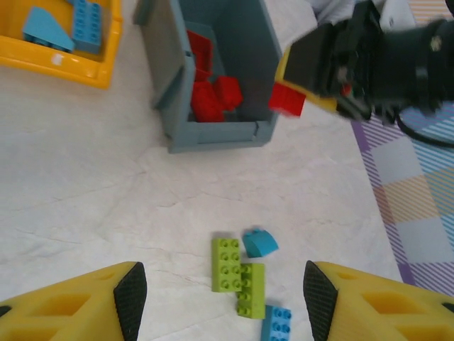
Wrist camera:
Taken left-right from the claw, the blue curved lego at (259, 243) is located 0.05 meters right.
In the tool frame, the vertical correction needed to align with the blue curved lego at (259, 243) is 0.17 meters down.
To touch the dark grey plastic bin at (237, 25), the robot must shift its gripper 0.02 meters right, 0.09 meters up and 0.41 meters forward.
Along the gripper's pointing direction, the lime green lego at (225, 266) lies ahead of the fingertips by 0.19 meters.
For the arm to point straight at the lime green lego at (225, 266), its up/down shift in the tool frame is 0.18 meters down.
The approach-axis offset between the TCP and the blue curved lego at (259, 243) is 0.22 meters.
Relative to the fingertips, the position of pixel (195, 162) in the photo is higher.
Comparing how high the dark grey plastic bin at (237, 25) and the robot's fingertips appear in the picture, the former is higher.
